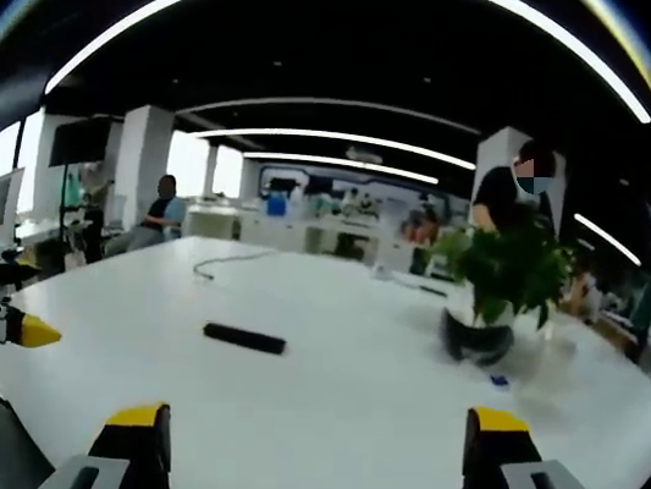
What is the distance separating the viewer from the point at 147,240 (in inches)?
73.68

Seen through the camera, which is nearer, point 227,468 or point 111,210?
point 227,468

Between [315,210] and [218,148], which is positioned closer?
[315,210]

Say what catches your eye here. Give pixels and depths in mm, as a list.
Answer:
- potted green plant (500, 275): 434 mm

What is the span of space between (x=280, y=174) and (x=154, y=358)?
5.160 m

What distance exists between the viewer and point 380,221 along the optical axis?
3.383 m

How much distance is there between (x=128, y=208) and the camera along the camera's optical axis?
2.894 m

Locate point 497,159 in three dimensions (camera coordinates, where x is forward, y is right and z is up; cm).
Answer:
(255.2, 209.7, 113.1)

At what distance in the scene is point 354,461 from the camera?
0.651 ft

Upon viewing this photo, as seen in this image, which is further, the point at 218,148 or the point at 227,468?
the point at 218,148

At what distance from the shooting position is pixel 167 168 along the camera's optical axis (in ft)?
12.091

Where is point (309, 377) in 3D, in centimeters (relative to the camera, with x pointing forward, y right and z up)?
(34.1, -2.2, -19.2)

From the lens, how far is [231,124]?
184.10 inches

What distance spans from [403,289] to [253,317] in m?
0.570

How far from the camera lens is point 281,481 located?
163mm

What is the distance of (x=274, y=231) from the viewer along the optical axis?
280.3 cm

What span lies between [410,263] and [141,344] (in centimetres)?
262.4

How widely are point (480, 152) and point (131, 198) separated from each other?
5.068 meters
